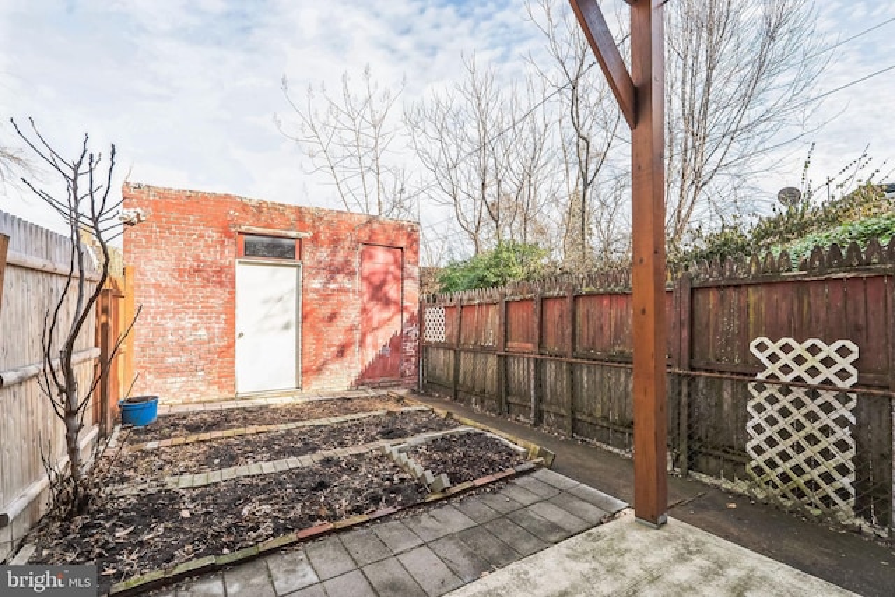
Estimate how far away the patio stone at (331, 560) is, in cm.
212.3
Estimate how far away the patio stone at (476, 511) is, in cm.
267.2
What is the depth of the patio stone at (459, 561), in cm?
213.3
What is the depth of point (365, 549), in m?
2.23
